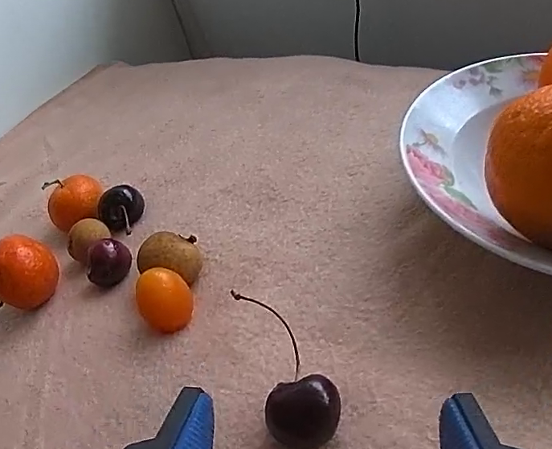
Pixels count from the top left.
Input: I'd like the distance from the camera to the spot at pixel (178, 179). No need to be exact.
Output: roughly 30 cm
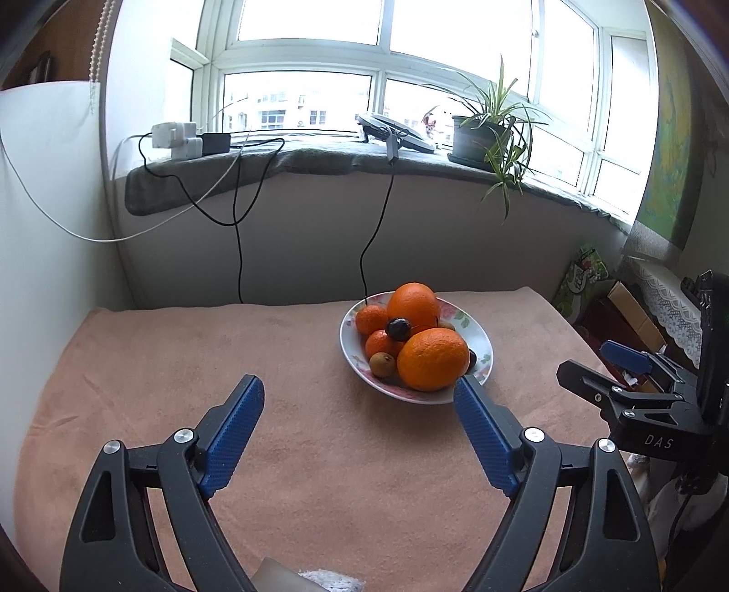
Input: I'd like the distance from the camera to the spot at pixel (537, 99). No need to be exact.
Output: roughly 103 cm
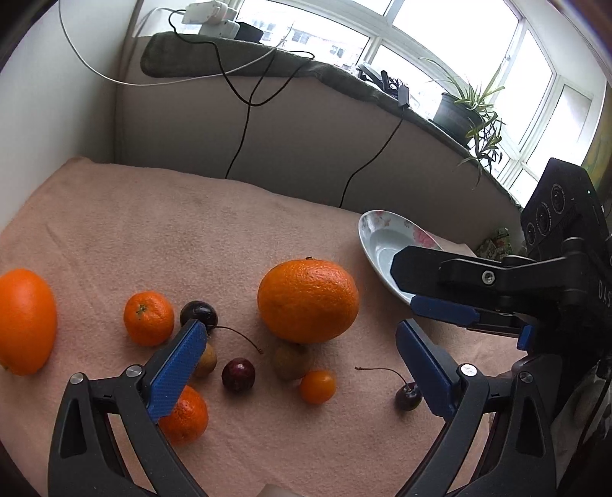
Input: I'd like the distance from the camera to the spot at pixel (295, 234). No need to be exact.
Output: roughly 27 cm
